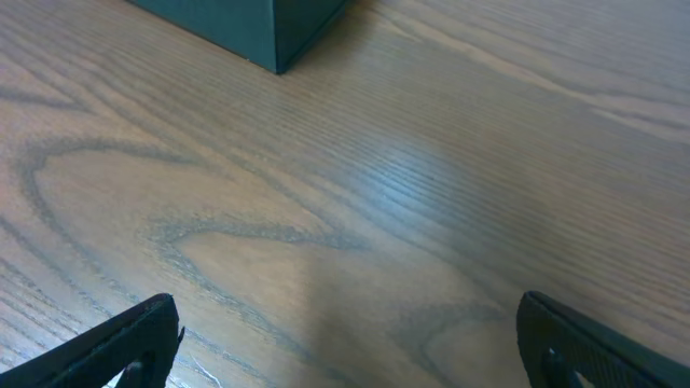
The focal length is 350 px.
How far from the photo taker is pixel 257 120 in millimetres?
228

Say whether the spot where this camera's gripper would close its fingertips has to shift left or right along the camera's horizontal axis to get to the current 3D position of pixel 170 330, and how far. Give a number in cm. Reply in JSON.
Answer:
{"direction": "left", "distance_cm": 4.5}

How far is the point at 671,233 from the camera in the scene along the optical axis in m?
0.218

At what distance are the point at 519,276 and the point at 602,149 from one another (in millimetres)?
126

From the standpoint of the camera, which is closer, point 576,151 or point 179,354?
point 179,354

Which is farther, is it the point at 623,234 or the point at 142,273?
the point at 623,234

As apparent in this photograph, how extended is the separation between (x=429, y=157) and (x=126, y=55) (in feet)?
0.726

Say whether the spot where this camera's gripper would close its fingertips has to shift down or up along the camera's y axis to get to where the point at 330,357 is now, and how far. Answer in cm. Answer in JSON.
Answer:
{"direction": "down", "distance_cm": 4.4}

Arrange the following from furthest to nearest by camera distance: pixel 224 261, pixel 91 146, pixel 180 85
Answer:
pixel 180 85
pixel 91 146
pixel 224 261

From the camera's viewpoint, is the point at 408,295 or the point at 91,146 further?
the point at 91,146

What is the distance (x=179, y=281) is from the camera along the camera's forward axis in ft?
0.576

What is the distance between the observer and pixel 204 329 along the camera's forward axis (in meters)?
0.167

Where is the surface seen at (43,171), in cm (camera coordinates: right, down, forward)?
(-16.9, -1.2, 19.7)

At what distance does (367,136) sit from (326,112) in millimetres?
33

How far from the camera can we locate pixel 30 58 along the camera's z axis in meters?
0.234

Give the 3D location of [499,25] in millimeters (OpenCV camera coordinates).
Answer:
(137, -145, 301)

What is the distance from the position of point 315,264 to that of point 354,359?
0.050 m

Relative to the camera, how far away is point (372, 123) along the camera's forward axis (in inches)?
9.30

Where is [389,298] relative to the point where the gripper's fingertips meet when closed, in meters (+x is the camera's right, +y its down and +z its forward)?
(0.025, 0.020, 0.087)

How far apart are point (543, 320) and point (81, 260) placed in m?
0.203

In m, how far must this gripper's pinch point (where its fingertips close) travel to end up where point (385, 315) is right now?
0.090

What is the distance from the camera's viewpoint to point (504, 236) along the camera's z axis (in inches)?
8.08

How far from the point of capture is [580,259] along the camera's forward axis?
203 mm

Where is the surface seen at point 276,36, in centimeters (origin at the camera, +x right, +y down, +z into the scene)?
(-4.1, -9.9, 22.0)

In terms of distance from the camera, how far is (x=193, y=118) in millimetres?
224

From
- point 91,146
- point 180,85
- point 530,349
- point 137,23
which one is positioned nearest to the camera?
point 530,349

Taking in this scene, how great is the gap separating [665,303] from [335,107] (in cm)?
22.7
